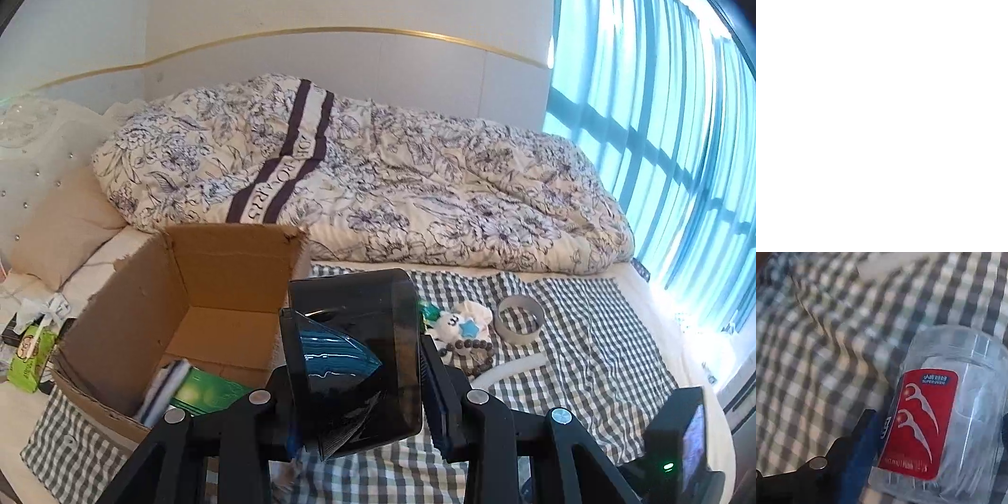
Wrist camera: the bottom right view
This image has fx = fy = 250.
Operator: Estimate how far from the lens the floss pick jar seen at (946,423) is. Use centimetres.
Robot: 10.9
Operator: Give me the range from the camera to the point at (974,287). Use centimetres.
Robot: 18.1
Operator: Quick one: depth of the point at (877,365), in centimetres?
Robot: 16.8
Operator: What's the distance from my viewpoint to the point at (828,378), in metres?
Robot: 0.186
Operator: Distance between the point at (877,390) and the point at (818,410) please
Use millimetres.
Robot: 49
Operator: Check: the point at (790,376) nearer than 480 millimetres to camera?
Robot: yep
